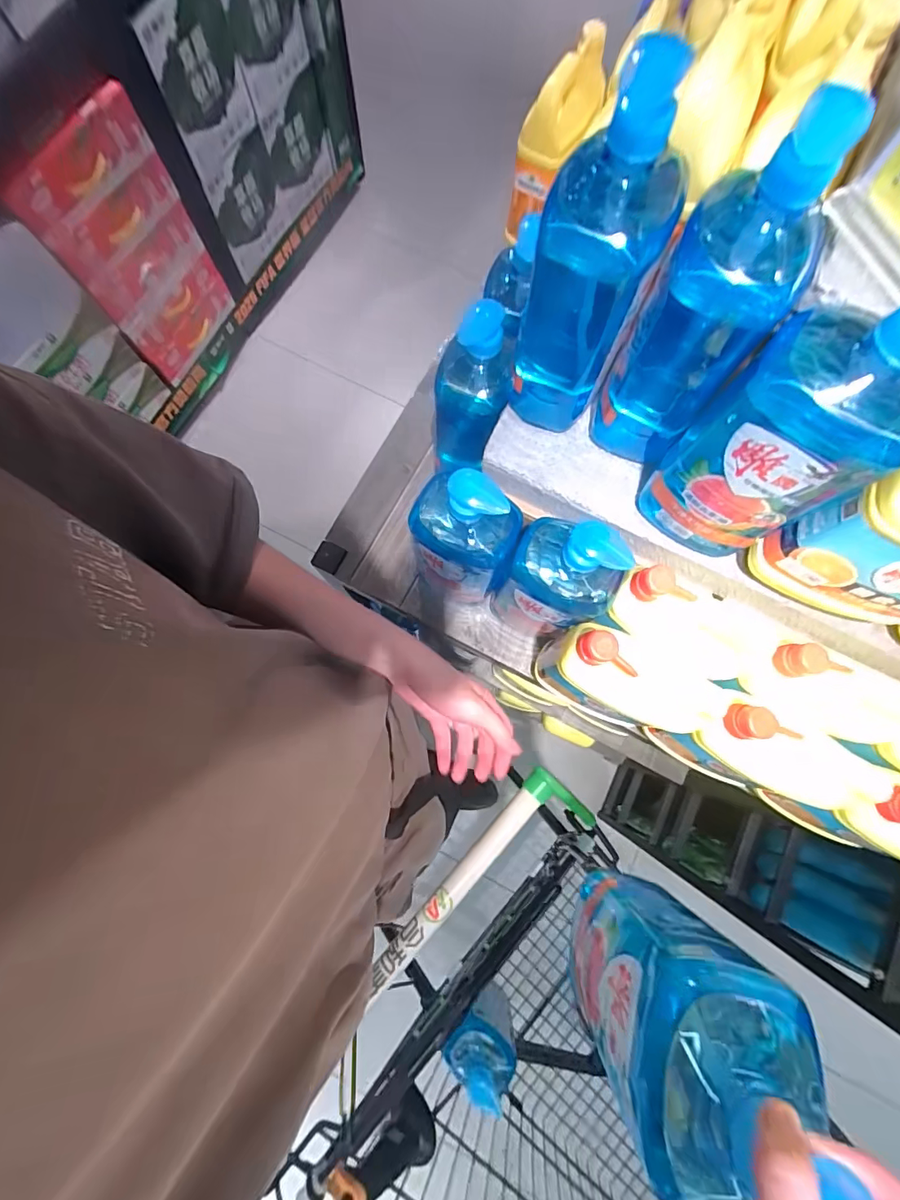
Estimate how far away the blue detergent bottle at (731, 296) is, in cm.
37.5
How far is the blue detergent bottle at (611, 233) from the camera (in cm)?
38.0
